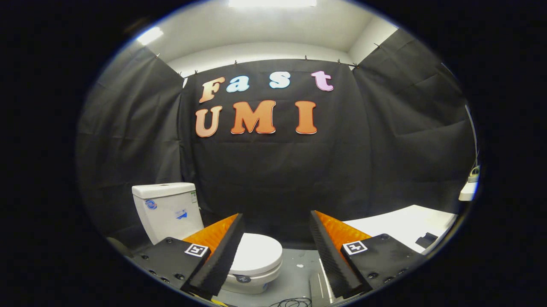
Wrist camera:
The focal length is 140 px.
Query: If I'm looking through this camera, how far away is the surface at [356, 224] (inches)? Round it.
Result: Roughly 17 inches
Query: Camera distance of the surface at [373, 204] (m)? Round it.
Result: Roughly 0.91 meters
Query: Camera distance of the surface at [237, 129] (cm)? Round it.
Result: Roughly 119 centimeters
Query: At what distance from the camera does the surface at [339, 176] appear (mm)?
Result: Roughly 1021 millimeters
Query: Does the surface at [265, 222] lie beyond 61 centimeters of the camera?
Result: Yes
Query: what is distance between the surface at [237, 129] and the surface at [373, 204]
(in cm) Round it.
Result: Roughly 140 centimeters
